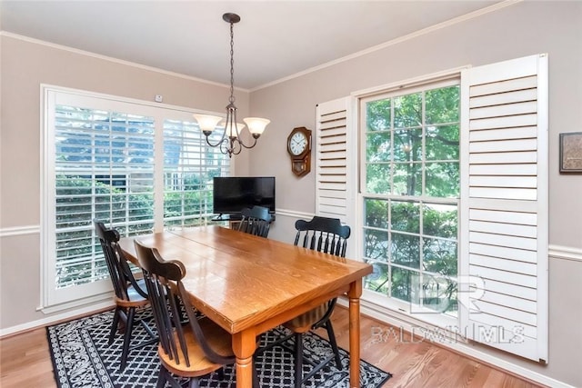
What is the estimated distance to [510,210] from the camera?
6.54 feet

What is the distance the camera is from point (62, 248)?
277cm

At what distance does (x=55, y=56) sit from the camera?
8.92 feet

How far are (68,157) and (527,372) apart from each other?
411 centimetres

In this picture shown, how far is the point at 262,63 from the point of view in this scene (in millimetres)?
3166

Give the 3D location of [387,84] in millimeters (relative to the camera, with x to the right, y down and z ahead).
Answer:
(881, -993, 2660)

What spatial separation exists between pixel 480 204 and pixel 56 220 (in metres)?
3.62

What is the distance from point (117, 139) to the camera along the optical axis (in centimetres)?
304

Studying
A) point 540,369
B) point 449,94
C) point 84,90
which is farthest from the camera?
point 84,90

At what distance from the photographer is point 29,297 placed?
8.76 feet

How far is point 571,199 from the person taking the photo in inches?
72.0

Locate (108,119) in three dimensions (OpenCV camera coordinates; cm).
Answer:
(-186, -76, 298)

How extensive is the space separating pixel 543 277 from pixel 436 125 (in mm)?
1315

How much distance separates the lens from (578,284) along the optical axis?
1812mm

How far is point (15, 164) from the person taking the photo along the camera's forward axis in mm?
2559

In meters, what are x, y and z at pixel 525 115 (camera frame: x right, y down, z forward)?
(1.55, -0.52, 1.93)

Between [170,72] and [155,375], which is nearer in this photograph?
[155,375]

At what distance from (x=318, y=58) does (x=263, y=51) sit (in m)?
0.58

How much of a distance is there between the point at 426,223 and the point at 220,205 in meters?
2.30

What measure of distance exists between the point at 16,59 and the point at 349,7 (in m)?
2.84

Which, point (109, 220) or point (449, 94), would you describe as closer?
point (449, 94)

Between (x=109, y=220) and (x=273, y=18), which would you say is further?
(x=109, y=220)

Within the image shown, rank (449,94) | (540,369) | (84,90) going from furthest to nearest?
(84,90) > (449,94) > (540,369)
